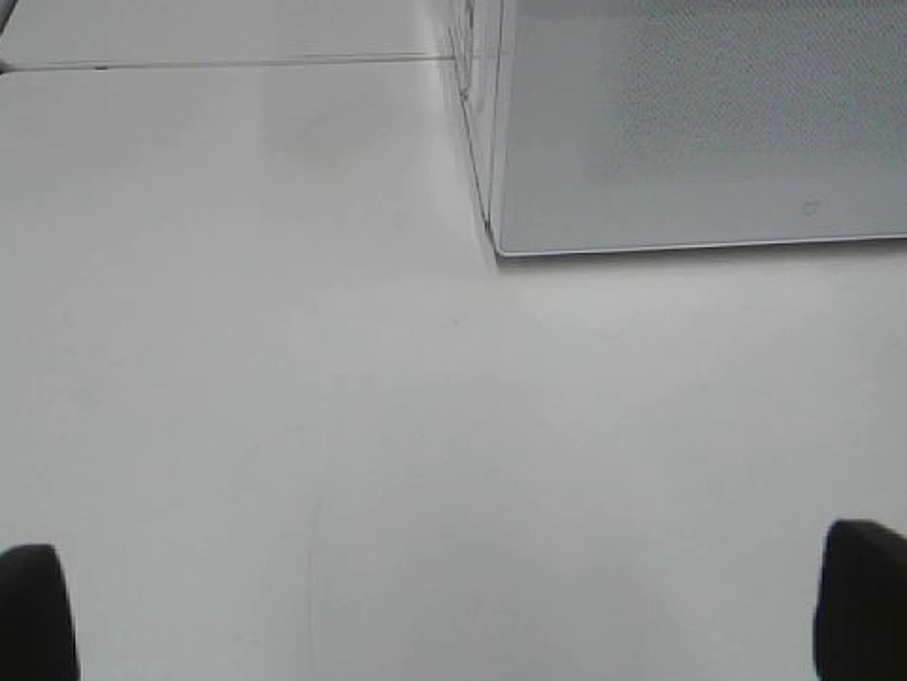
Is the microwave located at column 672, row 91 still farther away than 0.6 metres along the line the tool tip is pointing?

No

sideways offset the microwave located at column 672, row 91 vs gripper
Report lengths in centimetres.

It's 12.4 centimetres to the right.

